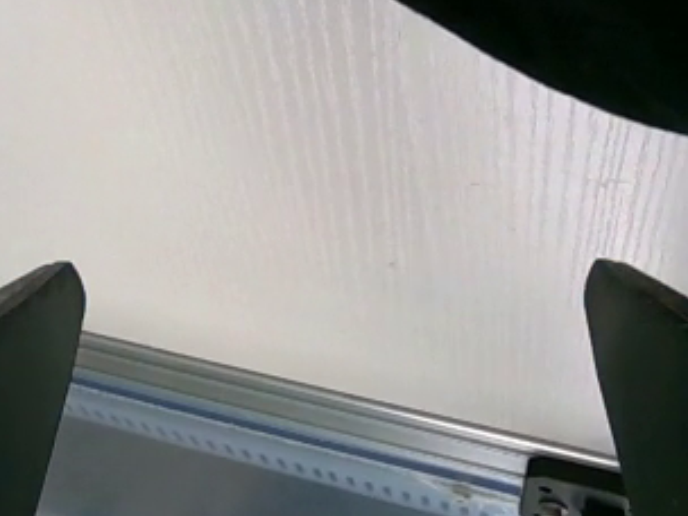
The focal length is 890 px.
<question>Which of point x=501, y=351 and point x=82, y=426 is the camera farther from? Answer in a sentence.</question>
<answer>Out of point x=501, y=351 and point x=82, y=426, the one further from the camera is point x=82, y=426.</answer>
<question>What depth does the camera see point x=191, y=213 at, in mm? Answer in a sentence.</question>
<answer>Along the camera's viewing axis, point x=191, y=213 is 316 mm out.</answer>
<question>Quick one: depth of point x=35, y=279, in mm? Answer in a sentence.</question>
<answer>In camera coordinates, point x=35, y=279 has a depth of 135 mm.</answer>
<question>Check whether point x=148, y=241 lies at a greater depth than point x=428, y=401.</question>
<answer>no</answer>
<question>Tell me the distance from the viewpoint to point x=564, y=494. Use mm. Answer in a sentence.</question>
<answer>The depth of point x=564, y=494 is 431 mm.</answer>
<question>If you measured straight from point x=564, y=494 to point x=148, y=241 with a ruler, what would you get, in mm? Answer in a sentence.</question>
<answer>Point x=564, y=494 and point x=148, y=241 are 233 mm apart.</answer>
